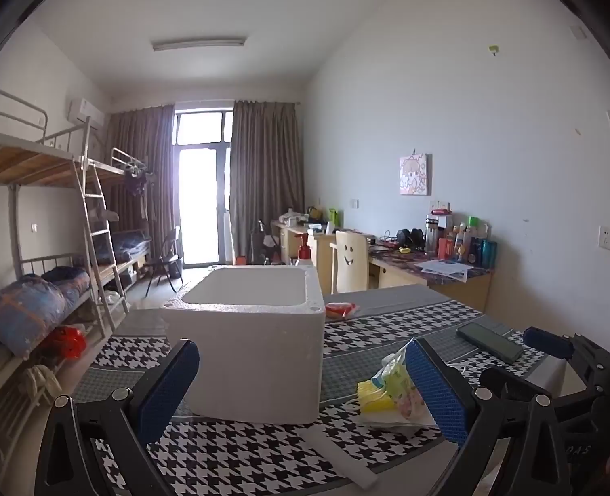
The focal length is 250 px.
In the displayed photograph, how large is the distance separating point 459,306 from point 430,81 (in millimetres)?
1583

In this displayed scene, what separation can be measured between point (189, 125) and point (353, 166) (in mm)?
2812

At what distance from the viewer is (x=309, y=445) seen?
0.219 meters

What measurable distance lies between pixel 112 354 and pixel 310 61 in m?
3.901

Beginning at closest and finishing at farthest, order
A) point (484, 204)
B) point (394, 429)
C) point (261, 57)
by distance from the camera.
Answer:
point (394, 429), point (484, 204), point (261, 57)

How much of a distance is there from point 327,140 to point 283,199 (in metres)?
1.273

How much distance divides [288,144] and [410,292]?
3.642m

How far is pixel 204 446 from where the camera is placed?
0.662ft

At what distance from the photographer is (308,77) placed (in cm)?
333.9

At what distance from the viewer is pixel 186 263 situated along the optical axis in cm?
373.2

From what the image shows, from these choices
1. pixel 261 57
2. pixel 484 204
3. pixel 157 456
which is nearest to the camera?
pixel 157 456

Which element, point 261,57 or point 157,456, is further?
point 261,57

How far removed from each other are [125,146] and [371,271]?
13.059ft

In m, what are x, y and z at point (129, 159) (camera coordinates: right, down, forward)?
(-2.137, -1.143, 2.357)

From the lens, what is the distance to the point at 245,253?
3814mm

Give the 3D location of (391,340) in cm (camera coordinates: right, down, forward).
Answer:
(17.4, 18.4, 45.5)

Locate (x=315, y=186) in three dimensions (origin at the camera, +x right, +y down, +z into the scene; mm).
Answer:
(149, -891, 3515)

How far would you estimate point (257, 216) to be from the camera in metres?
3.835

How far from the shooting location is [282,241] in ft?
10.291

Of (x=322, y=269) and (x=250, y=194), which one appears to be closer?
(x=322, y=269)

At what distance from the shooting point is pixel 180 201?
355.5 cm

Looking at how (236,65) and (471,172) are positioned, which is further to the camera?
(236,65)

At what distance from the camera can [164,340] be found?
16.88 inches
